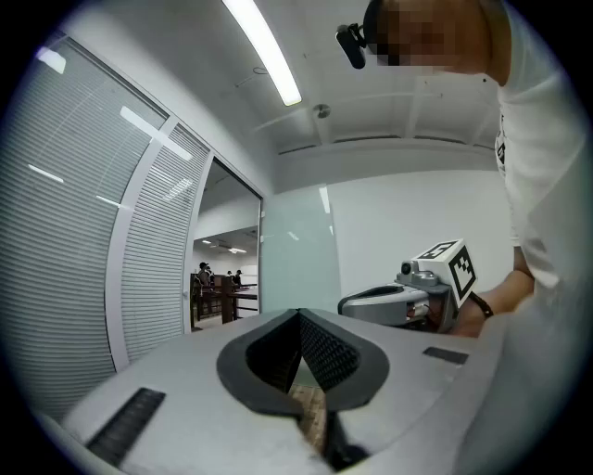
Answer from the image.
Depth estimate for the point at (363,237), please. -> 185 cm.
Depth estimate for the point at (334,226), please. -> 203 cm.
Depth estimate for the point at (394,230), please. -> 173 cm.
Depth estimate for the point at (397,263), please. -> 160 cm.
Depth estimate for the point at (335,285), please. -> 169 cm.
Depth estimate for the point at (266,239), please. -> 210 cm.
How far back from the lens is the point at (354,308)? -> 14 cm.
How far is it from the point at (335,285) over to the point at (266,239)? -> 119 cm.
